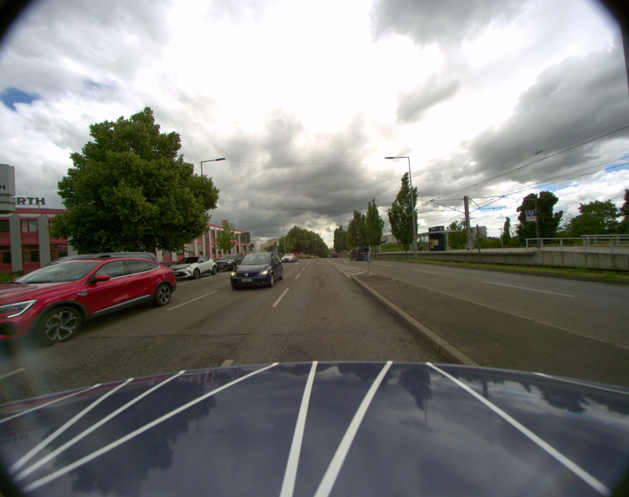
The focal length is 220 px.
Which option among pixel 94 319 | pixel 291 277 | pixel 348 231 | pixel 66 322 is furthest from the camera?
pixel 348 231

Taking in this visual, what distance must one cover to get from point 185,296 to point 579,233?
138ft

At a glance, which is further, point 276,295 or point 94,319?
point 276,295

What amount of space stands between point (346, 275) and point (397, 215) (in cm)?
1484

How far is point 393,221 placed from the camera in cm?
2631

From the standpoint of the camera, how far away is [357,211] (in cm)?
4782

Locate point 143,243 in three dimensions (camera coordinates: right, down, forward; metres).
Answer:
(-13.15, -0.58, 16.88)

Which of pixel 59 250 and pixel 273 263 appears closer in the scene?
pixel 273 263

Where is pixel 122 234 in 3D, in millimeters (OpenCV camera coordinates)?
(-12418, -1074, 14189)

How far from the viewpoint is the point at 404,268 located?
17.2m

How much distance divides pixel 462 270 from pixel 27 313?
17790 millimetres

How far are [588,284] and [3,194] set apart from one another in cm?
3299

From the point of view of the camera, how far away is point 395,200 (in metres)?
28.2

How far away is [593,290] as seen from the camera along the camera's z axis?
7.37 metres

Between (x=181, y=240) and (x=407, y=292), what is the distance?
16.5 m

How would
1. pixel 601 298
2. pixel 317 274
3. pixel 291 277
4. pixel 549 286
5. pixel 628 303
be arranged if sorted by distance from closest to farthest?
pixel 628 303, pixel 601 298, pixel 549 286, pixel 291 277, pixel 317 274

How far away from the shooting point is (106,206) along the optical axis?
476 inches

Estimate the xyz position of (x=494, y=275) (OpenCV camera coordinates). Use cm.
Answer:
(945, 128, 1168)

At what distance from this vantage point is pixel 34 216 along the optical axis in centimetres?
2463

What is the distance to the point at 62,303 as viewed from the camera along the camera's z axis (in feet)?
13.6

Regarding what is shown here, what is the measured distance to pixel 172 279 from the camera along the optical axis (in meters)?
7.37

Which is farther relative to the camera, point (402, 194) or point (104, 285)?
point (402, 194)

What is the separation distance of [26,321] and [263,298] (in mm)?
5212
